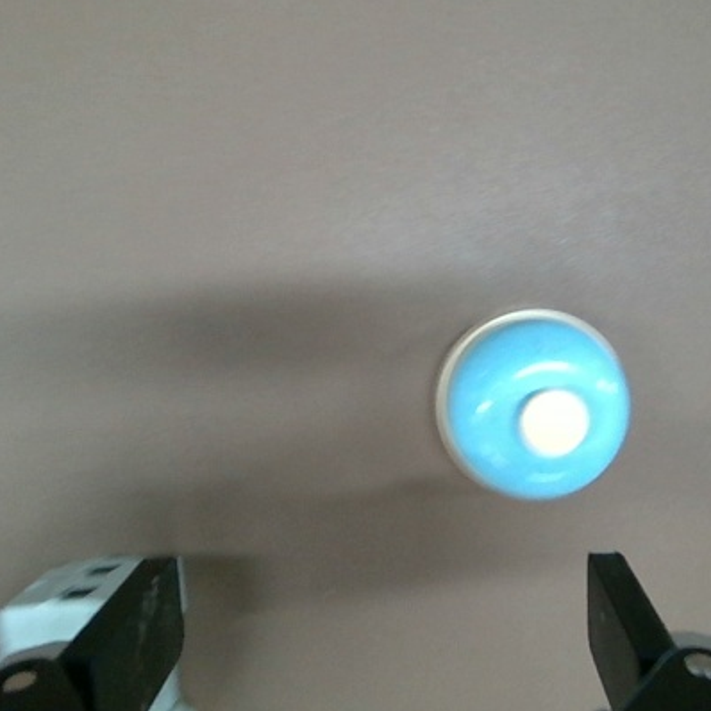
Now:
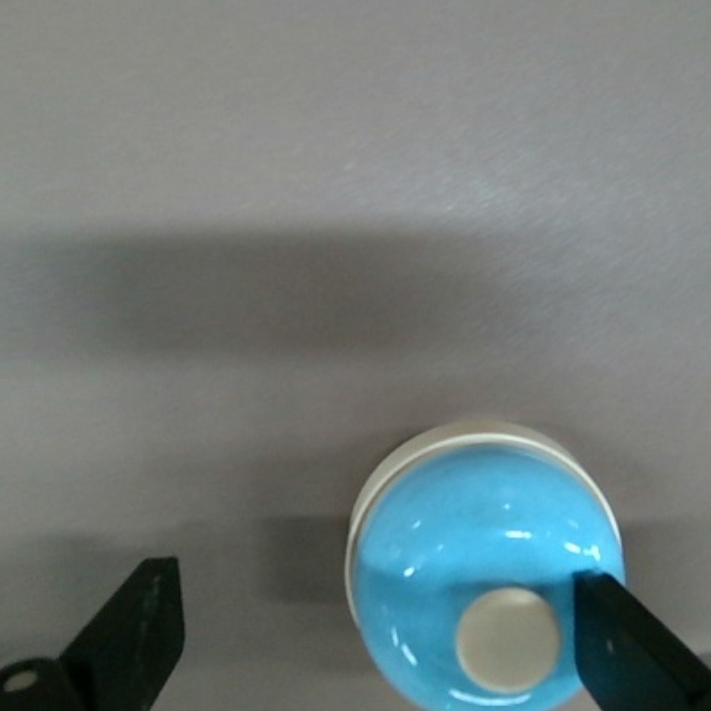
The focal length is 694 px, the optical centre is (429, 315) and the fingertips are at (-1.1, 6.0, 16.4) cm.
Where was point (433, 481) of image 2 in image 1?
[492, 346]
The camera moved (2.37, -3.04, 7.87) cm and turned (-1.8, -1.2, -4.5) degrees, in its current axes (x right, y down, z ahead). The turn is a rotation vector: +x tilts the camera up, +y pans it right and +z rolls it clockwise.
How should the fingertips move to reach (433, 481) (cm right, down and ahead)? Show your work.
In image 1: (492, 346)
Lens distortion: small
Corrected for the turn = (492, 346) rotated by (1.8, 1.2, 4.5) degrees = (505, 330)
Shift in y = 330 − 481 = -151 px
Pixels from centre = 330 − 315 = 15 px
Depth = (focal length × move down − pixels from centre × move ahead) / shift = (694 × (-3.04) − 15 × 7.87) / (-151) = (-2109.76 − 118.05) / (-151) = -2227.81 / (-151) = 14.8 cm
Right of the camera = (x − centre x) × depth / focal length = (433 − 429) × 14.8 / 694 = 0.1 cm
Down from the camera = (y − centre y) × depth / focal length = (481 − 315) × 14.8 / 694 = 3.5 cm
Offset = (right, down, depth) − fingertips = (0.1, 3.5, 14.8) − (-1.1, 6.0, 16.4) = (1.2, -2.5, -1.6) cm
Is that point where the fingertips would close? no
